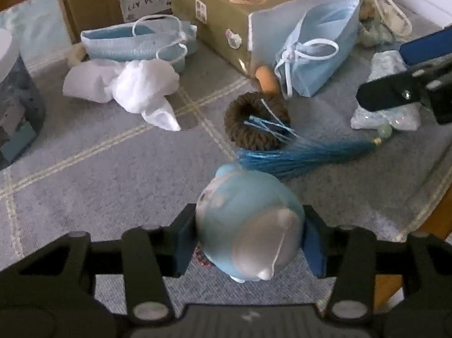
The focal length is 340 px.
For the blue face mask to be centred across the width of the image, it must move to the left.
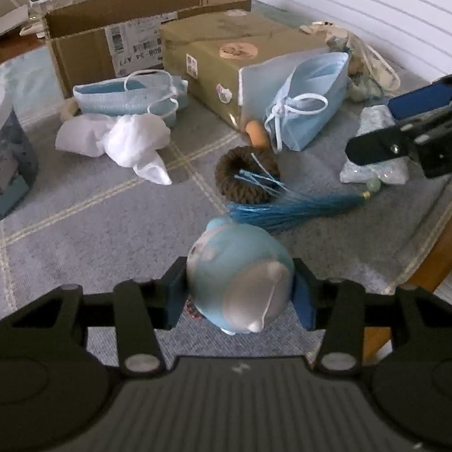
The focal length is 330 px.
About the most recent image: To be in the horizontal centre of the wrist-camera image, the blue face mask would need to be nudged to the left.
